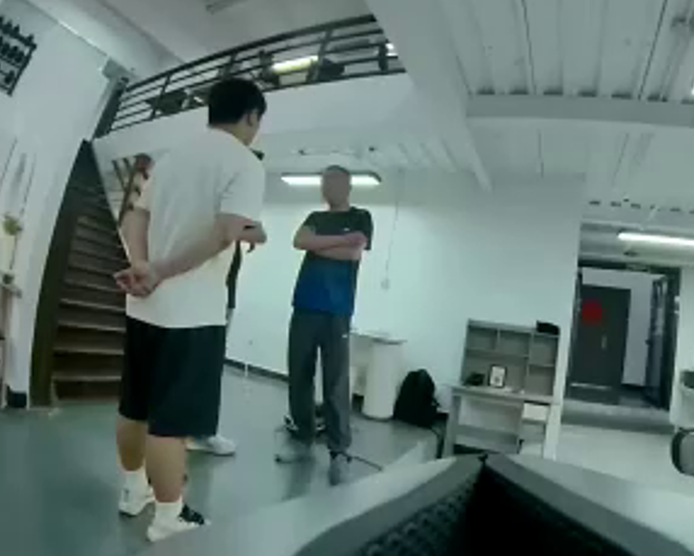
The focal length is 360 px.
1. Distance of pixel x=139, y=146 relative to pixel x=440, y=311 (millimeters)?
About 4286 millimeters apart.
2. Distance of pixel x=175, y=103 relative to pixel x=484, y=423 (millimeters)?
About 5340 millimeters apart.
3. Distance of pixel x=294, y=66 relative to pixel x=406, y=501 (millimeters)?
About 4627 millimeters apart.
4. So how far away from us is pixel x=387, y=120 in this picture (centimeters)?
279.8 centimeters from the camera.
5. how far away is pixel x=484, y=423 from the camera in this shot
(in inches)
Its depth is about 121.7 inches.
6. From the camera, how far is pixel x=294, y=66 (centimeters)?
Around 397.0 centimeters.
